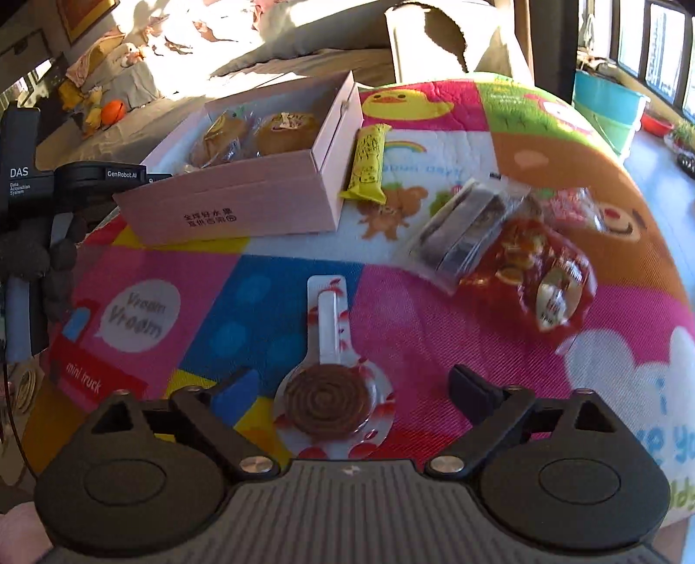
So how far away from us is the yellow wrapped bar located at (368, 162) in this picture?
Close to 25.3 centimeters.
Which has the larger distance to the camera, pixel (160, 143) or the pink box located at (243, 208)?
Pixel (160, 143) is farther.
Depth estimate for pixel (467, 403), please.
10.6 centimeters, roughly.
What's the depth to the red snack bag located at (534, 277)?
Roughly 16.4 centimeters from the viewpoint.
